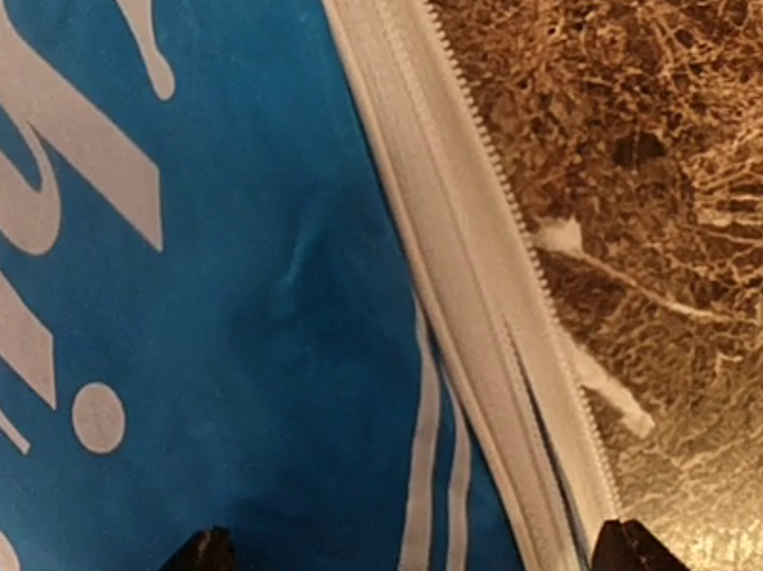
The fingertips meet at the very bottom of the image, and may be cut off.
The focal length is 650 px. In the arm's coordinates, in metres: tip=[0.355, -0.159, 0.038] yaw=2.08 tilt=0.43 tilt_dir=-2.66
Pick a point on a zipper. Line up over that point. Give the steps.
Zipper: pixel (477, 270)
Going straight down, the gripper lands at: (417, 514)
Gap right in the picture ~ 0.011 m
Gap up in the picture ~ 0.045 m
Picture right, in the arm's axes = (cos(yaw), sin(yaw)) = (cos(2.08), sin(2.08)) = (-0.487, 0.873)
Picture up, in the arm's axes = (-sin(yaw), cos(yaw)) = (-0.873, -0.487)
Move = gap right * picture right + gap up * picture up = 0.011 * (-0.487, 0.873) + 0.045 * (-0.873, -0.487) = (-0.045, -0.012) m
Target = tip + move = (0.355, -0.159) + (-0.045, -0.012) = (0.310, -0.171) m
Distance to move = sqrt((-0.045)**2 + (-0.012)**2) = 0.047 m
Lined up to begin with (within 0.02 m)? 0.047 >= 0.02, so no
